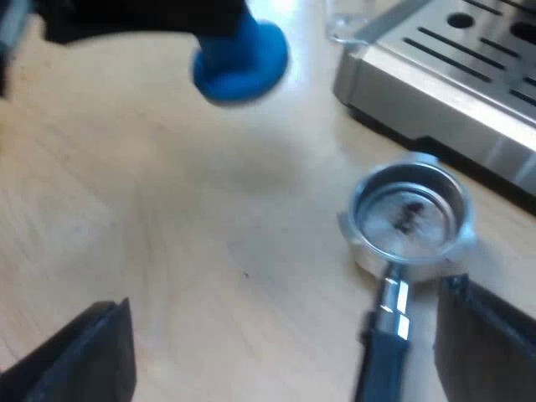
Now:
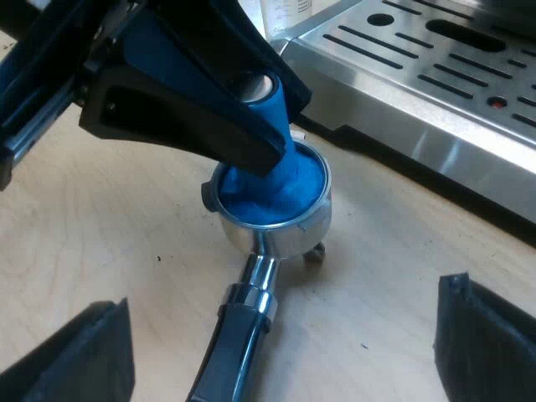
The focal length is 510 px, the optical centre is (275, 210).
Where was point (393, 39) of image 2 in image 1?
[477, 46]
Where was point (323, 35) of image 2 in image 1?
[402, 38]
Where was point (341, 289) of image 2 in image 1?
[434, 312]
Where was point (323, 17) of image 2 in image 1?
[398, 14]
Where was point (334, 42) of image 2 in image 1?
[415, 47]
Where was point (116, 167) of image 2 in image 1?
[188, 174]
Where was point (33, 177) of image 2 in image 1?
[105, 183]
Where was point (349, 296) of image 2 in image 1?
hidden
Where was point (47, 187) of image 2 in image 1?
[121, 194]
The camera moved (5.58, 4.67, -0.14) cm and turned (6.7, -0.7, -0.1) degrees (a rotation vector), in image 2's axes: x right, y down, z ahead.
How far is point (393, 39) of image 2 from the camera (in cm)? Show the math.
Same point in image 1: (477, 46)
Lens distortion: small
With the camera's turn undone = (477, 46) rotated by (-6.7, 0.7, 0.1) degrees = (478, 109)
Parallax in x = 478 - 393 = 85 px
Pixels from centre = 478 - 275 = 203 px
Depth = (focal length * move right - pixels from centre * move ahead) / parallax = (510 * 5.58 - 203 * (-0.14)) / 85 = (2845.8 - (-28.42)) / 85 = 2874.22 / 85 = 33.8 cm
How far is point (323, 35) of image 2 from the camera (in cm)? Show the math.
Same point in image 1: (402, 38)
Lens distortion: small
With the camera's turn undone = (402, 38) rotated by (-6.7, 0.7, 0.1) degrees = (405, 102)
Parallax in x = 405 - 323 = 82 px
Pixels from centre = 405 - 275 = 130 px
Depth = (focal length * move right - pixels from centre * move ahead) / parallax = (510 * 5.58 - 130 * (-0.14)) / 82 = (2845.8 - (-18.2)) / 82 = 2864 / 82 = 34.9 cm
